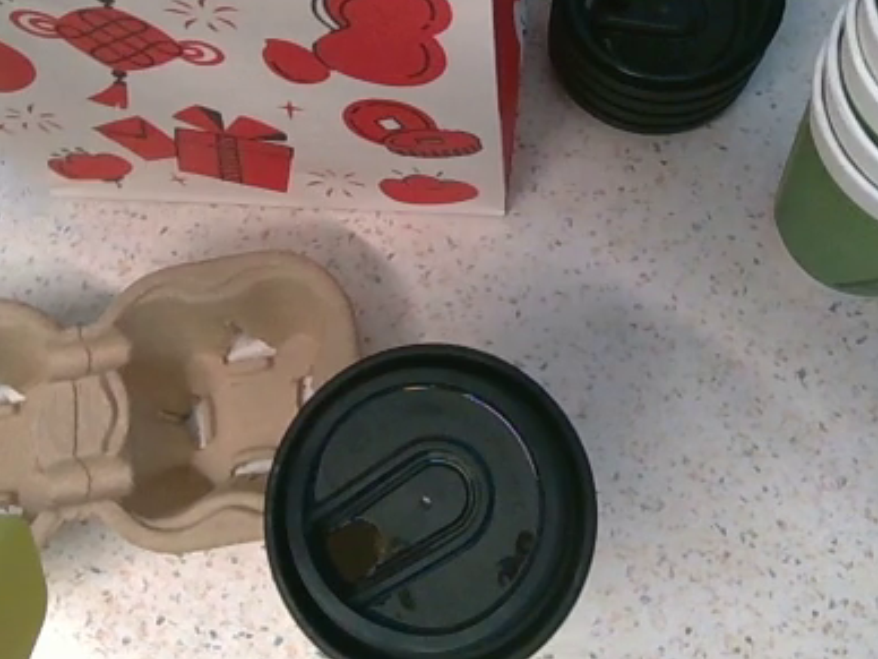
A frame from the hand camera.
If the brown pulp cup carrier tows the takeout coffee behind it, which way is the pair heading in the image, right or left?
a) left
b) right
a

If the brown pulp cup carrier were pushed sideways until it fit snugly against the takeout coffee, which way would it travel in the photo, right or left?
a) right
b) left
a

